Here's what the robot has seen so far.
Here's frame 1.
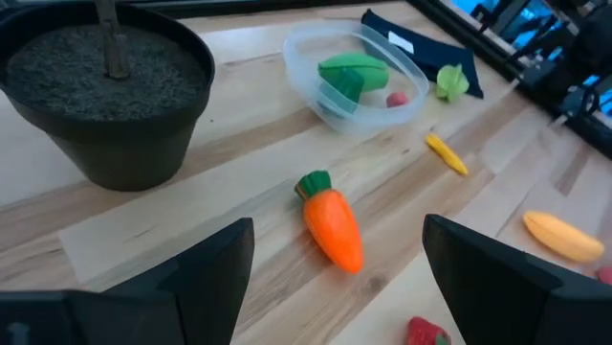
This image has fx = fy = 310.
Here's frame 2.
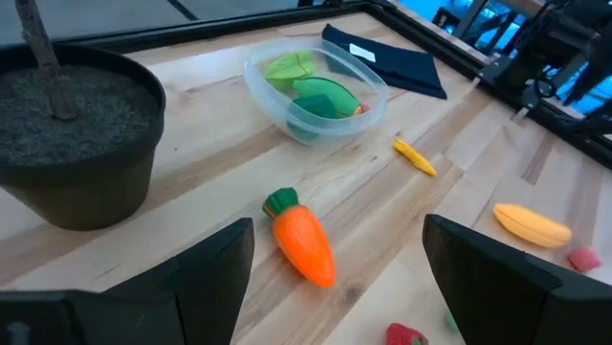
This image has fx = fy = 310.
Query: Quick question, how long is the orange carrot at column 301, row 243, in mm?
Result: ~92 mm.
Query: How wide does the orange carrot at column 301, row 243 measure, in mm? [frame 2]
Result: ~39 mm.
